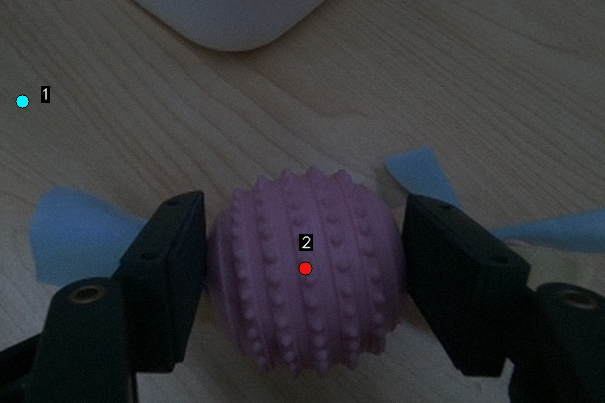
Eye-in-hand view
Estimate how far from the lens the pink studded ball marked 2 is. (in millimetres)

84

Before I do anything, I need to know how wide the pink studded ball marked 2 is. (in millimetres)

45

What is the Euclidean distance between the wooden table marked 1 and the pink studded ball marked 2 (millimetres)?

146

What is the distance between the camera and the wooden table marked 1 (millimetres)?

162

